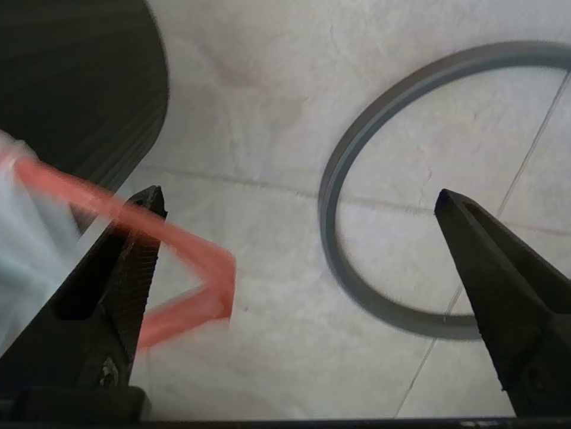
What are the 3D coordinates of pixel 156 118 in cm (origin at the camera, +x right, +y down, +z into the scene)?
(-9.2, -6.8, 26.7)

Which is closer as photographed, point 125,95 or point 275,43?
point 125,95

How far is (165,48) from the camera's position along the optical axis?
0.869ft

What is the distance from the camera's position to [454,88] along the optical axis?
0.27 metres

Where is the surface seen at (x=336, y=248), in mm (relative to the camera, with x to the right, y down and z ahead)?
(44, 30, 338)

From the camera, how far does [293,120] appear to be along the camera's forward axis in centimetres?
28.6

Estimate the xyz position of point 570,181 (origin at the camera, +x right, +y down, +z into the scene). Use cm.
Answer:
(21.6, -2.5, 29.5)

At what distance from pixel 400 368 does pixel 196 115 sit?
338 mm

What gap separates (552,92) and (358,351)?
292 mm

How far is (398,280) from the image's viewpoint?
1.176ft

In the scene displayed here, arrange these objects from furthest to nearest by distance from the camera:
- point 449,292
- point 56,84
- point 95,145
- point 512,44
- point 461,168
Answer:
point 449,292 → point 461,168 → point 512,44 → point 95,145 → point 56,84

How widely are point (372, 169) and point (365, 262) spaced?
9.3 cm

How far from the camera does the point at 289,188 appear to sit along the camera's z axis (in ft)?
1.04

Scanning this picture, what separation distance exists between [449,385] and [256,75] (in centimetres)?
38.7

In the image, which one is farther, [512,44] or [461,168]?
[461,168]

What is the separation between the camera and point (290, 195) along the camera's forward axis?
0.32 metres

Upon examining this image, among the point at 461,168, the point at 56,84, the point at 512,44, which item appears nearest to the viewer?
the point at 56,84

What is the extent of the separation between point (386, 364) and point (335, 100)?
11.62 inches

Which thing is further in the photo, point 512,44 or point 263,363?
point 263,363

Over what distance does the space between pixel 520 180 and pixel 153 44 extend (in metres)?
0.28

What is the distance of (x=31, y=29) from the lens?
13.3 centimetres

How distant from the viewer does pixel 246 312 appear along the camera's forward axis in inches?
15.54

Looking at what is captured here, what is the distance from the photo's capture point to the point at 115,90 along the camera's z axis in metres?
0.19
